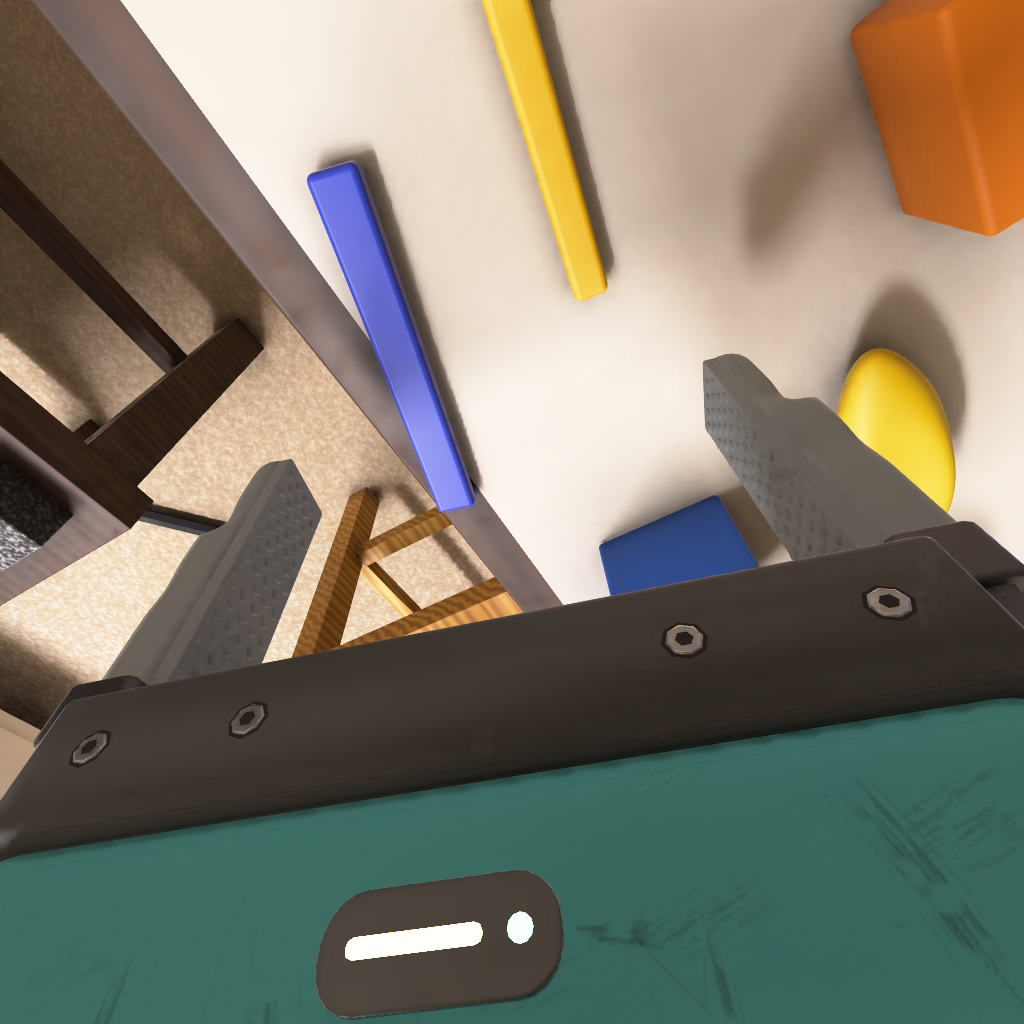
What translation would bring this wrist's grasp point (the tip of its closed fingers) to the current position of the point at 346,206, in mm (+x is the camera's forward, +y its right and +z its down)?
(-8, -39, -60)

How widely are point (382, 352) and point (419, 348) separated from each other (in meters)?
0.011

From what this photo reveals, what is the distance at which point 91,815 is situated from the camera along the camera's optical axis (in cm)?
5.9

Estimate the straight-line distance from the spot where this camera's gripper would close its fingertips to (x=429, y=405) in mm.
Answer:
37

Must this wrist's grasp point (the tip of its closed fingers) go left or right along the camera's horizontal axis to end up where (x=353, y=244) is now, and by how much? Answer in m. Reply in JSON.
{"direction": "left", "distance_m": 0.039}

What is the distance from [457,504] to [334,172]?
0.347ft

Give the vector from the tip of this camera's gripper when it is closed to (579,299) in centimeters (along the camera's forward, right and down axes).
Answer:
(0.8, 2.3, -4.2)

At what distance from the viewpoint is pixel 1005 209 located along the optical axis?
0.125 m

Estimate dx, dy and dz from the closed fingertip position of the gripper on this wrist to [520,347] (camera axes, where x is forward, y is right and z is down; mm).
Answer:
(24, 7, -33)

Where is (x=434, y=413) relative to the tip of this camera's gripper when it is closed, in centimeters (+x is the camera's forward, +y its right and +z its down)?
(2.8, -2.1, -1.3)

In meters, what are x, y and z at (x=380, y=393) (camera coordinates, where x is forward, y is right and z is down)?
(0.183, -0.043, -0.039)

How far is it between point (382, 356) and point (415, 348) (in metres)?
0.010

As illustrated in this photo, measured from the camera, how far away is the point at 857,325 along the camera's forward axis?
17.5 centimetres

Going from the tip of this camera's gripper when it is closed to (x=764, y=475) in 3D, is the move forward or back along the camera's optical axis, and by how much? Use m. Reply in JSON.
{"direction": "back", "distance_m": 0.039}

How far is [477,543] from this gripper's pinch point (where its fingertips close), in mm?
78

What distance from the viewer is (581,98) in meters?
0.138

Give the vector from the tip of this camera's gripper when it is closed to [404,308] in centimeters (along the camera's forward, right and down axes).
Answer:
(0.9, -2.7, -4.0)

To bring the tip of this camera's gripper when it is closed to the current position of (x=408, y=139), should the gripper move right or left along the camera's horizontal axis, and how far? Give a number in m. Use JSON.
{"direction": "left", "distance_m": 0.023}

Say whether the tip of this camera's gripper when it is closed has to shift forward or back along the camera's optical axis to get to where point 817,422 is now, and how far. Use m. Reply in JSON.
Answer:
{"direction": "back", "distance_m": 0.046}

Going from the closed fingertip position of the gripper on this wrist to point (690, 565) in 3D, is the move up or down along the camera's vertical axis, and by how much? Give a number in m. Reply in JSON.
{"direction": "down", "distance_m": 0.037}
